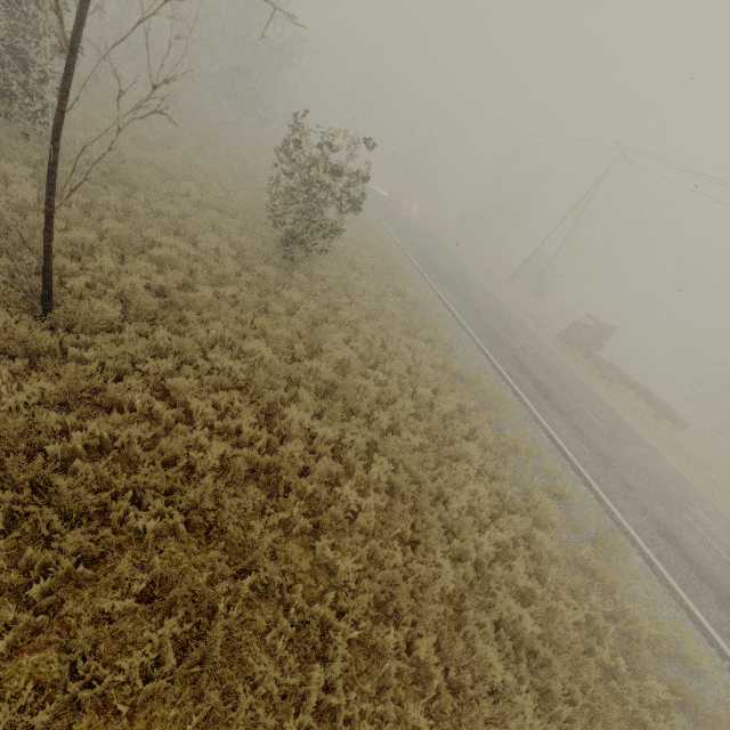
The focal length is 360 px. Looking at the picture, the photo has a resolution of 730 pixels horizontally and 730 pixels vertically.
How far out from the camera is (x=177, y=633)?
4.24 m

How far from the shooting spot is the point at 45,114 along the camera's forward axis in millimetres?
10727

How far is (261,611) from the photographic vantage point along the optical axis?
4781 millimetres

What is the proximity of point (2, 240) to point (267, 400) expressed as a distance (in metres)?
6.21

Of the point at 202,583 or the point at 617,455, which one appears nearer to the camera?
the point at 202,583

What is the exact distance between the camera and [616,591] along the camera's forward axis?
282 inches

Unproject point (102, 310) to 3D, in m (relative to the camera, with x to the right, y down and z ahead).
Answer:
(-5.13, -1.06, 7.12)

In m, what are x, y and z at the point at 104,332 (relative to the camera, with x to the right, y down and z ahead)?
(-4.94, -0.62, 6.91)

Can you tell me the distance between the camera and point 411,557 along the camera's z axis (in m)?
6.27

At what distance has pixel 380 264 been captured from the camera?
1873cm

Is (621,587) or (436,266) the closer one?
(621,587)

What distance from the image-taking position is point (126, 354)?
660 cm

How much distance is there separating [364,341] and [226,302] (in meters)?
4.09

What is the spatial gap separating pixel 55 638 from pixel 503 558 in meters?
7.09

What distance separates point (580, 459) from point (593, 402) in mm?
6038

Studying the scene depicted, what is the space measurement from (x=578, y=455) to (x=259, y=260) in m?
12.3

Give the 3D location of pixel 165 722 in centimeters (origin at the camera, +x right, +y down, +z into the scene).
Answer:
(-200, 359, 367)

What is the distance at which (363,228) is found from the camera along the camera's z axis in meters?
23.2

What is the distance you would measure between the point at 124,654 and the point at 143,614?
38 cm

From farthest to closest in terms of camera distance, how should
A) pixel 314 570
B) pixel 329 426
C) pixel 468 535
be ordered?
pixel 329 426, pixel 468 535, pixel 314 570

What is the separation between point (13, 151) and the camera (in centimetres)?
1037

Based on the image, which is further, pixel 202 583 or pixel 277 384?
pixel 277 384

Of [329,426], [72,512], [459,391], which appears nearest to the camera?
[72,512]
